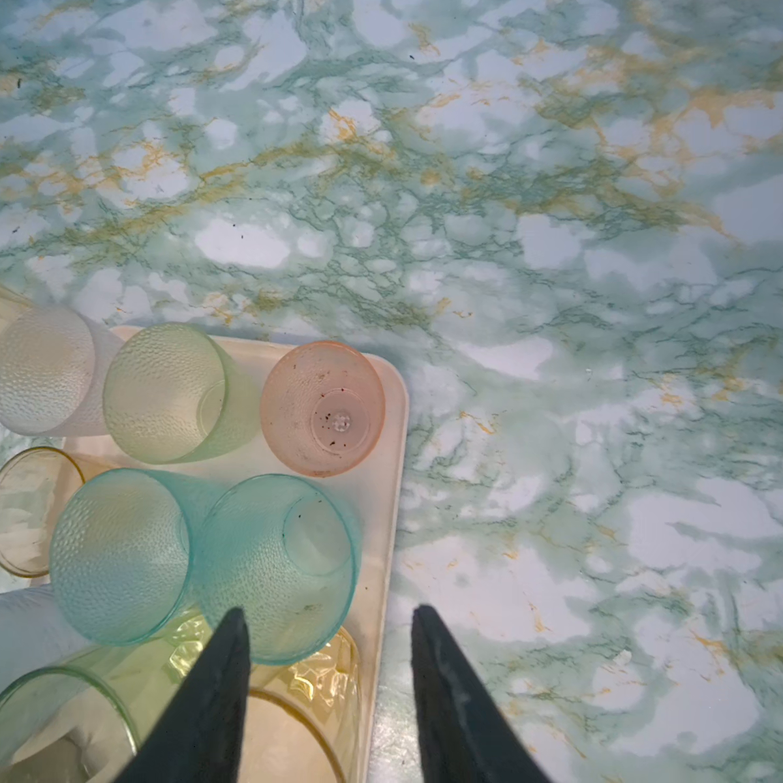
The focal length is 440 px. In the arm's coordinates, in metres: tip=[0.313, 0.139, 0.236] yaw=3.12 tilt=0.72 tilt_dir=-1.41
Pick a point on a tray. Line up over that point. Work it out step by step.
Tray: pixel (368, 485)
Going straight down, the gripper lands at: (360, 557)
Error right in the image: about -0.001 m
Error up in the image: about 0.032 m
Image right, in the arm's axes = (cos(yaw), sin(yaw)) = (cos(3.12), sin(3.12)) = (-1.000, 0.022)
Image up, in the arm's axes = (-sin(yaw), cos(yaw)) = (-0.022, -1.000)
Move = error right * image right + error up * image up = -0.001 * (-1.000, 0.022) + 0.032 * (-0.022, -1.000) = (0.000, -0.032) m
Target = tip + move = (0.313, 0.139) + (0.000, -0.032) = (0.313, 0.107) m
Length of the move = sqrt(0.000^2 + (-0.032)^2) = 0.032 m
Already lined up (within 0.02 m)? 0.032 >= 0.02, so no
